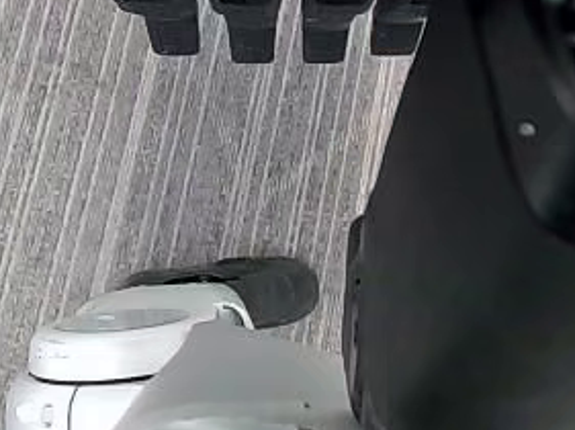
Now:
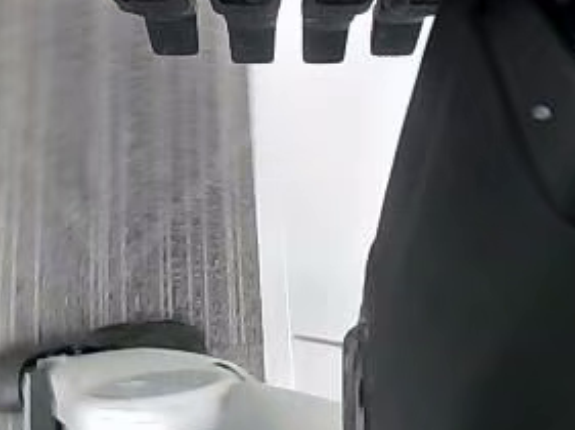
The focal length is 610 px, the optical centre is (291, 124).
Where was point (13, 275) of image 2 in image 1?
[165, 178]
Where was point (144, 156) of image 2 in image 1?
[300, 99]
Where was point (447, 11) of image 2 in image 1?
on the gripper
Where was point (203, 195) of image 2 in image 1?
[345, 149]
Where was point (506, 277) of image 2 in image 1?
on the gripper
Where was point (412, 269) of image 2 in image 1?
on the gripper
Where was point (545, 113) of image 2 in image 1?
on the gripper
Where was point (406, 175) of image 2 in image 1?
on the gripper
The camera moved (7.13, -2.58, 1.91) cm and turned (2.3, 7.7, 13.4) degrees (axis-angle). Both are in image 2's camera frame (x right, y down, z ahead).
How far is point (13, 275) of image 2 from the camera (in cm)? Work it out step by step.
Same point in image 1: (165, 178)
Lens distortion: small
Without the rotation = (165, 178) rotated by (-2.3, -7.7, -13.4) degrees = (96, 244)
Disparity in x = 96 - 13 = 83 px
Pixels from centre = 96 - 291 = -195 px
Depth = (focal length × move right - pixels from centre × move ahead) / disparity = (610 × 7.13 - (-195) × 1.91) / 83 = (4349.3 - (-372.45)) / 83 = 4721.75 / 83 = 56.9 cm
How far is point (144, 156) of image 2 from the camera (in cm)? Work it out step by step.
Same point in image 1: (300, 99)
Lens distortion: small
Without the rotation = (300, 99) rotated by (-2.3, -7.7, -13.4) degrees = (215, 131)
Disparity in x = 215 - 144 = 71 px
Pixels from centre = 215 - 291 = -76 px
Depth = (focal length × move right - pixels from centre × move ahead) / disparity = (610 × 7.13 - (-76) × 1.91) / 71 = (4349.3 - (-145.16)) / 71 = 4494.46 / 71 = 63.3 cm
